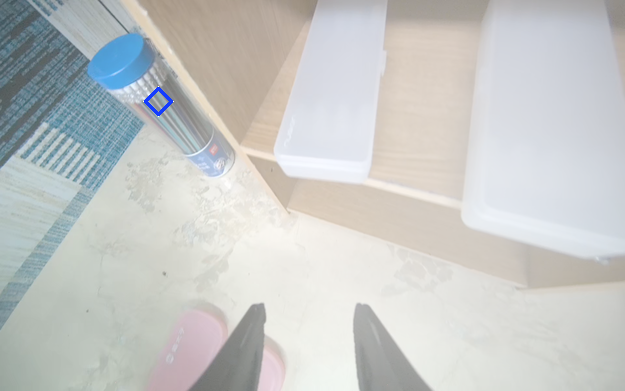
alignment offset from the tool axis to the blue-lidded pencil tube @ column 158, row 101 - 19cm left, then 6cm up.
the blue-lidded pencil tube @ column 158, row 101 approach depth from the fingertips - 22cm.
